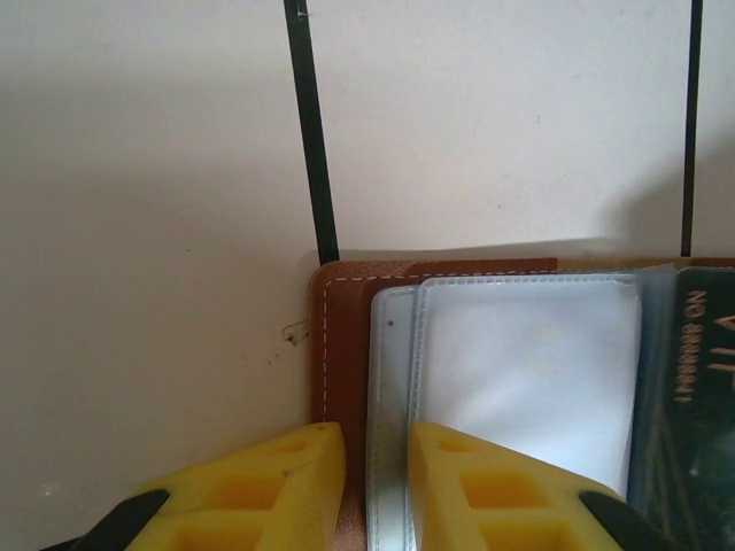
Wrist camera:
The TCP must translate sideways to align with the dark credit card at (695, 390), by 7.1 cm right.
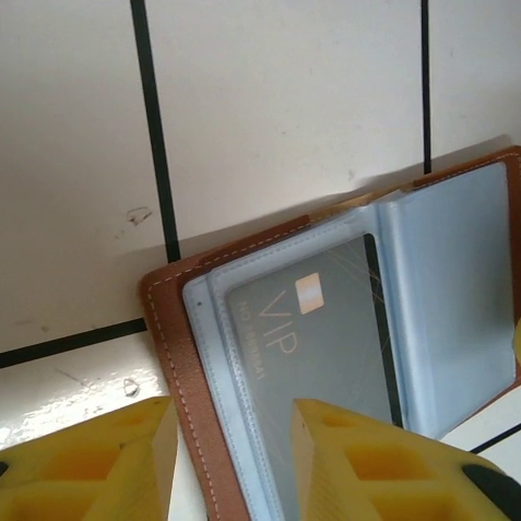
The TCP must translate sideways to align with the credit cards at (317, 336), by 2.6 cm right.
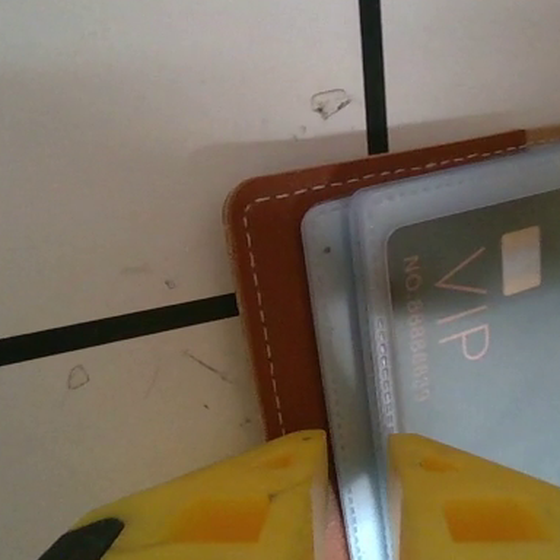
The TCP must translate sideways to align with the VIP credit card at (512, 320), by 2.7 cm right.
